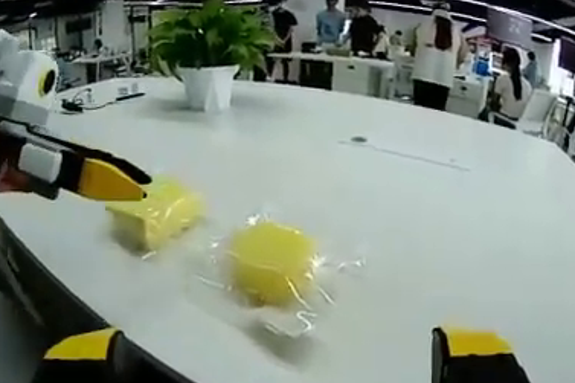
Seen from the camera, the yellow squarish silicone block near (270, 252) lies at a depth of 27.6 cm.
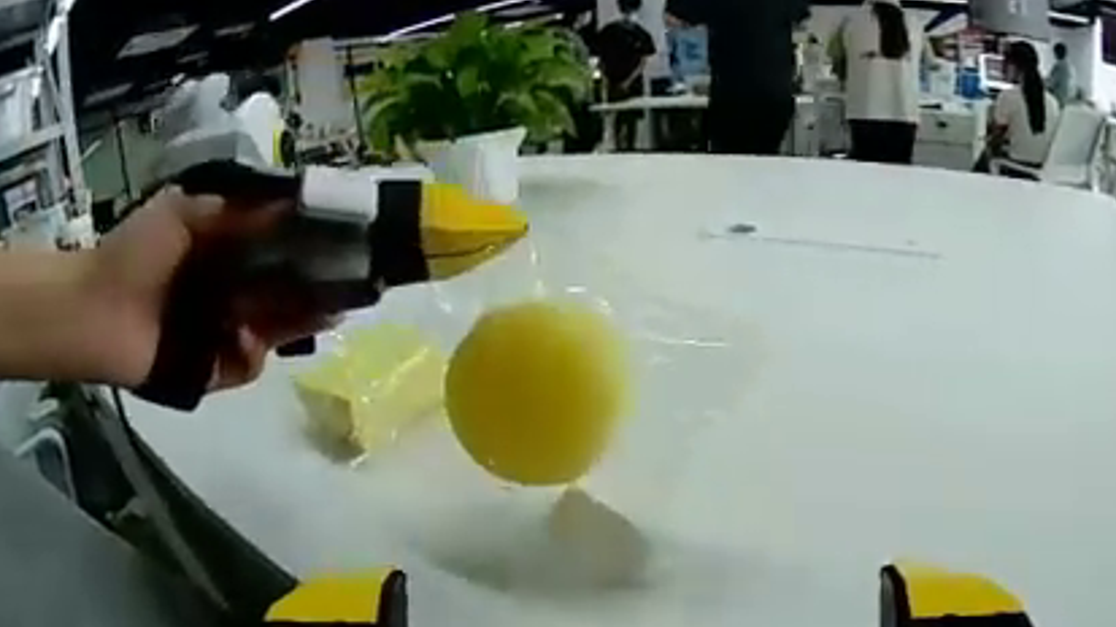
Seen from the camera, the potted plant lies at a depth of 77.2 cm.
